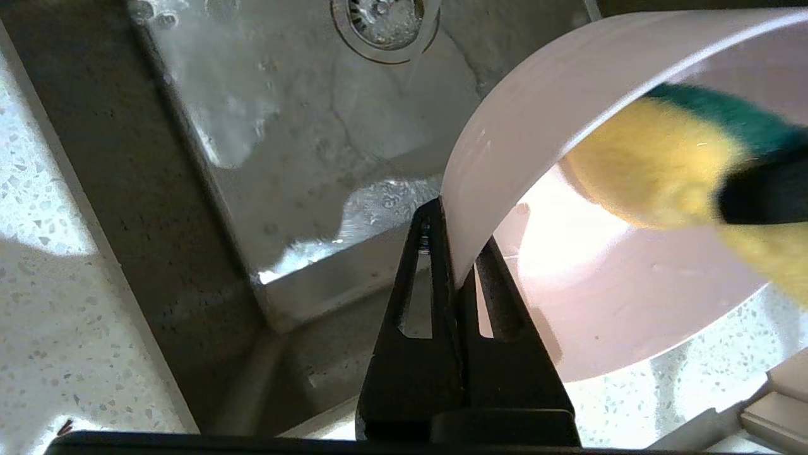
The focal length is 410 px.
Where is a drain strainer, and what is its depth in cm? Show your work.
Pixel: (377, 23)
Opposite edges: (339, 31), (418, 31)
Apparent size = 418 - 339 = 79 px
True size ~ 8.7 cm
Distance = focal length * true size / apparent size = 410 * 8.7 / 79 = 45.2 cm
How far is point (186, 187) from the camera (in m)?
0.352
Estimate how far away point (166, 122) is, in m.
0.368
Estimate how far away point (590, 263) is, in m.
0.187
